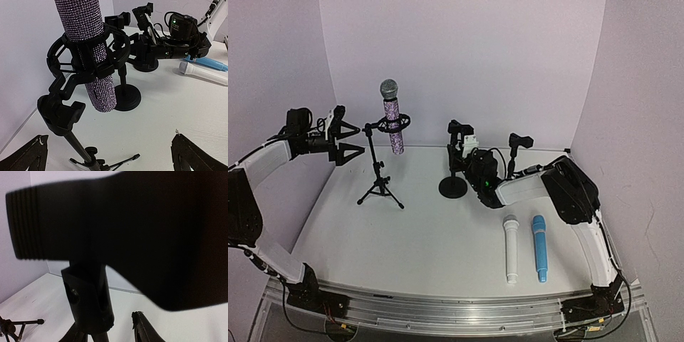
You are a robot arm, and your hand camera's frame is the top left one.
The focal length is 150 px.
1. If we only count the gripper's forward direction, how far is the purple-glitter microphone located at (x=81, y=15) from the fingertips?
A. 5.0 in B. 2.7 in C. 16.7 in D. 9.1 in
B
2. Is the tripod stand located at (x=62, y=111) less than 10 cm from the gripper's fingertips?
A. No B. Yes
B
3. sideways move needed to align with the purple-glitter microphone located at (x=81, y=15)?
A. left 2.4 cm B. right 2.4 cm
A
